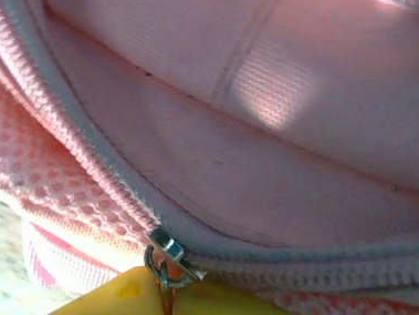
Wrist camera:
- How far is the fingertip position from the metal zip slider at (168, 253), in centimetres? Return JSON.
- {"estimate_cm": 1.3}
